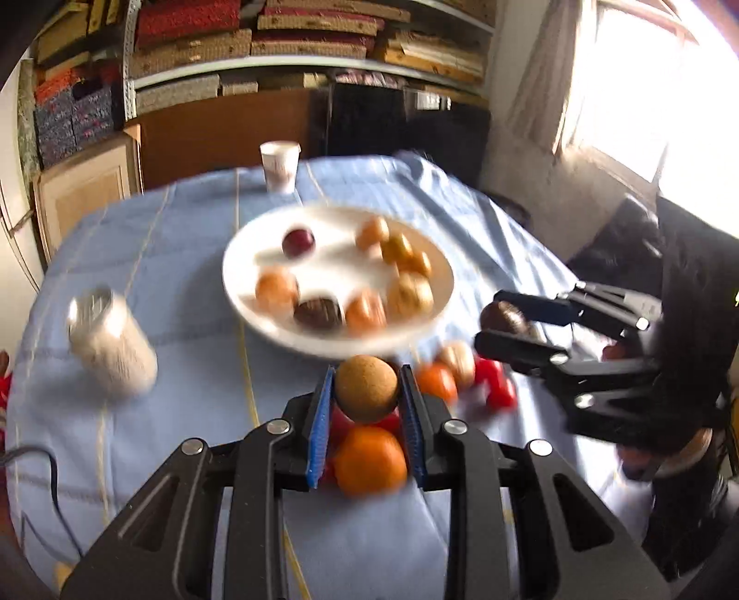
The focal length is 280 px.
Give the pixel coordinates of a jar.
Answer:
(112, 341)

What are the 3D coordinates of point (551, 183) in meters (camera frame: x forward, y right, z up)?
(1.197, 1.007, 0.653)

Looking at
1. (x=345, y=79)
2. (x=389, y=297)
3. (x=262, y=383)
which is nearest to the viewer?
(x=262, y=383)

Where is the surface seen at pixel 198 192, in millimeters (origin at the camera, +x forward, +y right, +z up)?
(460, -330, 222)

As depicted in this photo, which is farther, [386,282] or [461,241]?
[461,241]

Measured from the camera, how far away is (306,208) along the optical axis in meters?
0.373

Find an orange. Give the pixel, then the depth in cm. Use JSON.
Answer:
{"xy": [370, 459], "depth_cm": 15.8}

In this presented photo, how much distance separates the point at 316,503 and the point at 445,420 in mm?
146

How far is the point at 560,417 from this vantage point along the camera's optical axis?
0.219 meters

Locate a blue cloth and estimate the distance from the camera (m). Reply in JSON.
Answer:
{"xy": [161, 258], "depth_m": 0.317}

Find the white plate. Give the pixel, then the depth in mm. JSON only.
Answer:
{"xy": [249, 295], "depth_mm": 269}

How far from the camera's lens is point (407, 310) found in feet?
0.875

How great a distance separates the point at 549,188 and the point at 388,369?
5.322 ft

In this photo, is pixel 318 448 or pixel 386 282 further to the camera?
pixel 386 282

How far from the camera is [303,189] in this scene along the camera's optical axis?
50.1 centimetres

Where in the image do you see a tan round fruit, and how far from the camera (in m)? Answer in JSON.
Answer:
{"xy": [366, 389], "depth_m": 0.110}

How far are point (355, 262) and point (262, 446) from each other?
11.68 inches

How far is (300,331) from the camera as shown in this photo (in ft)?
0.827

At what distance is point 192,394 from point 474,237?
43.5cm

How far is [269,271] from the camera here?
0.253 metres

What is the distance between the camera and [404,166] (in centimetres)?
65.0

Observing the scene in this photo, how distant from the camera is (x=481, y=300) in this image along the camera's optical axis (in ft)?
1.117
